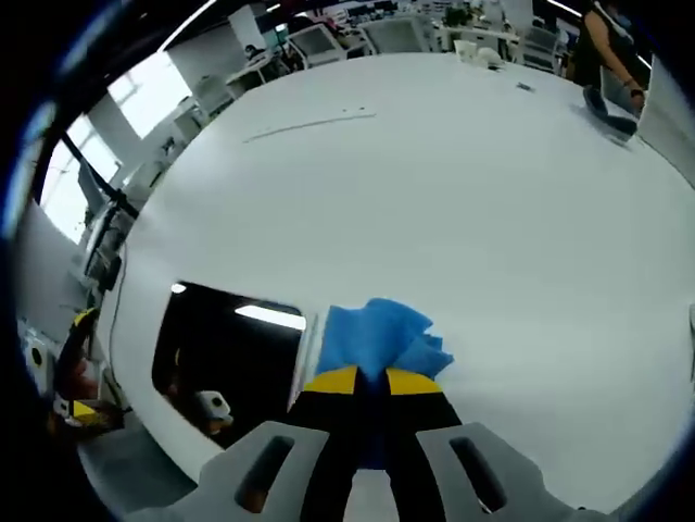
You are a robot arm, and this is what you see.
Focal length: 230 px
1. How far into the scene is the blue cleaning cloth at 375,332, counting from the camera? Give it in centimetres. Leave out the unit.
11.4
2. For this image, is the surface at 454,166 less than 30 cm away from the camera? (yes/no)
yes
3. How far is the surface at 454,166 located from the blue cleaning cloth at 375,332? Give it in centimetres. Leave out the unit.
21.1
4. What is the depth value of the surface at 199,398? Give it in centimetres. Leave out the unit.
16.1
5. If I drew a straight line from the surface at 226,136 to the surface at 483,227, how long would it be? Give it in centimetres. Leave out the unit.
64.4
